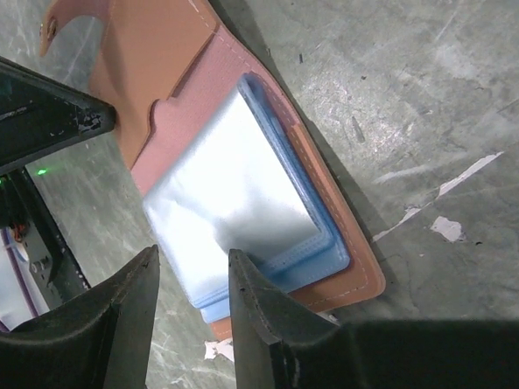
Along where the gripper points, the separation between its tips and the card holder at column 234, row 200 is 0.6 inches.
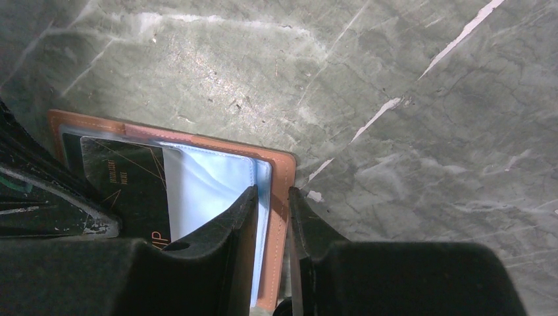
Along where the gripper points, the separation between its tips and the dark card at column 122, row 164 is 0.8 inches.
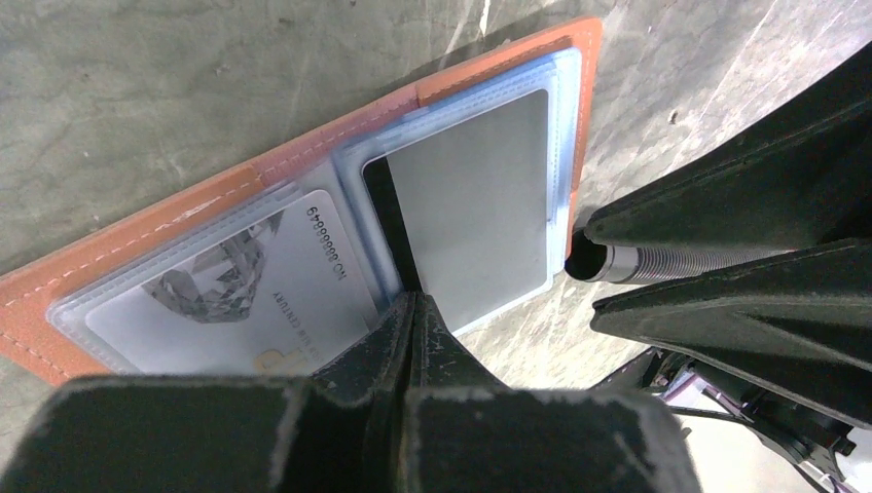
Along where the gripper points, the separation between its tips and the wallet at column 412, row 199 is 0.2 inches.
